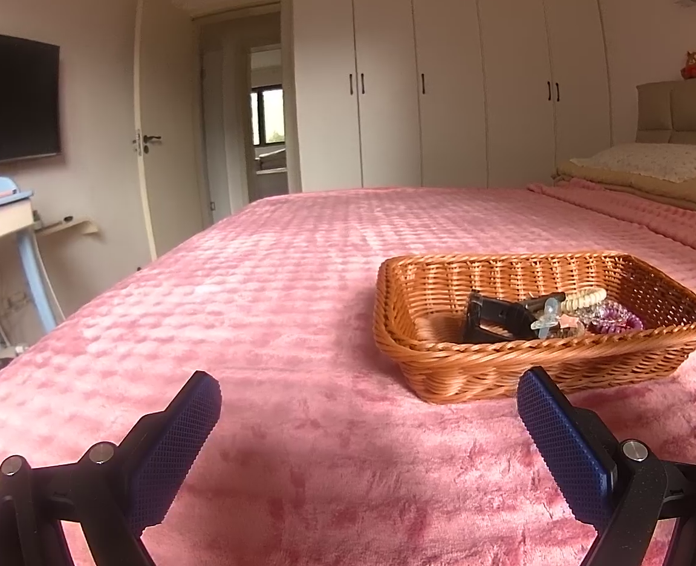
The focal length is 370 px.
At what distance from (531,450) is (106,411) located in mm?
305

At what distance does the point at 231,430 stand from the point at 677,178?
1255 mm

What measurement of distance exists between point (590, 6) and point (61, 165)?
3.345 m

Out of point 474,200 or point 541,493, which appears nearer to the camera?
point 541,493

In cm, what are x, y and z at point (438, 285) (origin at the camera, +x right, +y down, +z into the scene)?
(9.2, 0.3, 37.2)

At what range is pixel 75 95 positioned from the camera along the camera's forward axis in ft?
4.433

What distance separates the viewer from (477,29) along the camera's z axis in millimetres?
1770

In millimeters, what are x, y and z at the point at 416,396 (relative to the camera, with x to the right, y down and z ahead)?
(49, 82, 257)

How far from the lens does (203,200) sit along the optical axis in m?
2.897

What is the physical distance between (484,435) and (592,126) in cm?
256.1

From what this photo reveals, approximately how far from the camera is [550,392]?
0.277 feet

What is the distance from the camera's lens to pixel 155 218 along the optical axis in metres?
2.128

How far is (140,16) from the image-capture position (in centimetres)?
160.0

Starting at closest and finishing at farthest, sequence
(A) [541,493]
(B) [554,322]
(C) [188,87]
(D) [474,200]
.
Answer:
(A) [541,493], (B) [554,322], (D) [474,200], (C) [188,87]

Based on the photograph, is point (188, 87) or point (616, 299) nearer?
point (616, 299)

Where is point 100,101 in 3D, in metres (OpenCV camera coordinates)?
(-1.386, -0.972, 1.532)

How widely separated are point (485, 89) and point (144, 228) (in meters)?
2.248

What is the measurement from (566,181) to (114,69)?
245.9 centimetres

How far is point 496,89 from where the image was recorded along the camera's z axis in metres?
1.901

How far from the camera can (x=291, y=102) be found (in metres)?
2.094

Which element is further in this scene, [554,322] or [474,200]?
[474,200]

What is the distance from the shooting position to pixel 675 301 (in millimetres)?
242

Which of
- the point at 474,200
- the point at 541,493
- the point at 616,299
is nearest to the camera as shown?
the point at 541,493
